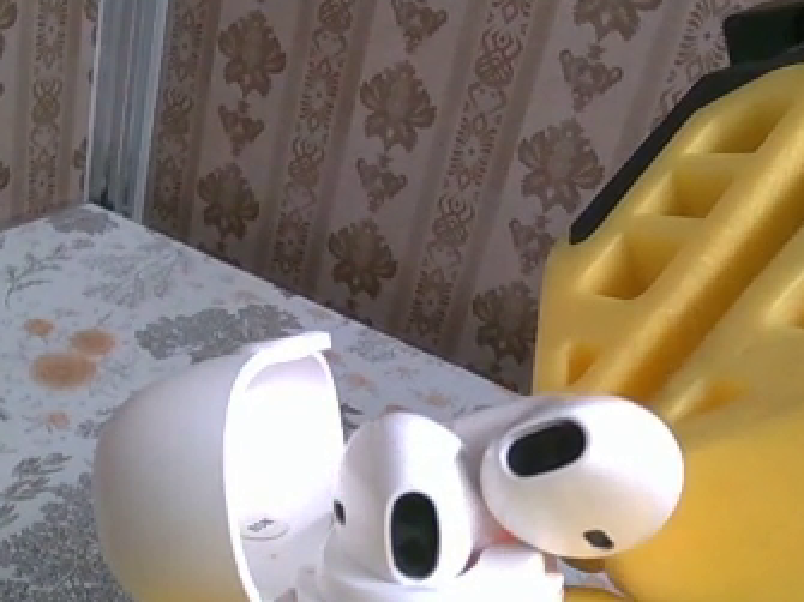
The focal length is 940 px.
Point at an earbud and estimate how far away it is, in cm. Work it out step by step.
Location: (411, 516)
Edges: (407, 584), (433, 421)
Apparent size = sqrt((433 - 407)^2 + (584 - 421)^2) = 165 px
Real size ≈ 1.3 cm
Depth = focal length * real size / apparent size = 940 * 1.3 / 165 = 7.4 cm
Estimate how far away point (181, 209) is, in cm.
88.0
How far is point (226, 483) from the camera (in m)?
0.065
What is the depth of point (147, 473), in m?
0.068
